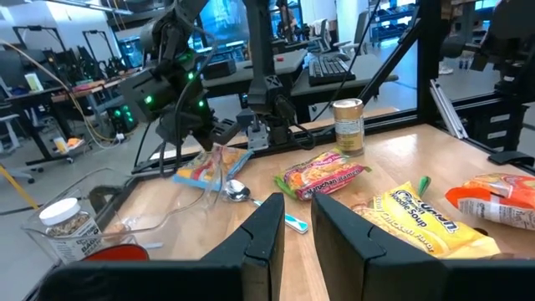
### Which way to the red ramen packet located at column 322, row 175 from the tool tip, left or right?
Right.

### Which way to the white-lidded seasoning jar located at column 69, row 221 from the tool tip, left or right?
Left.

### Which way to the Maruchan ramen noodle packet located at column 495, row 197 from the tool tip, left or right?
Right.

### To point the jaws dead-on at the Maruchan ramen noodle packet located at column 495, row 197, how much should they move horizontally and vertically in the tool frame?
Right 241 mm, down 94 mm.

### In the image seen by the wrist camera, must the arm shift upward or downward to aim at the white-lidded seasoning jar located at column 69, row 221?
Down.

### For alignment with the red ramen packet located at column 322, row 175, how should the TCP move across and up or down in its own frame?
Right 76 mm, down 133 mm.

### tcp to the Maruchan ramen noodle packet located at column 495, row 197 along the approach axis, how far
169 mm.

